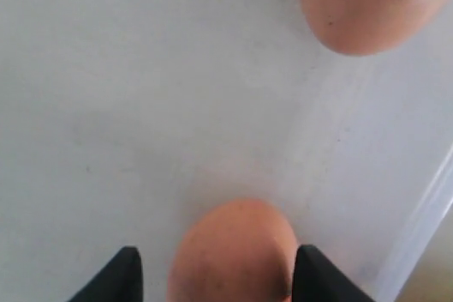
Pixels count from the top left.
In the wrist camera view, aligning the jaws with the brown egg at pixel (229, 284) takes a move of 0.1 inches to the right and 0.2 inches down.
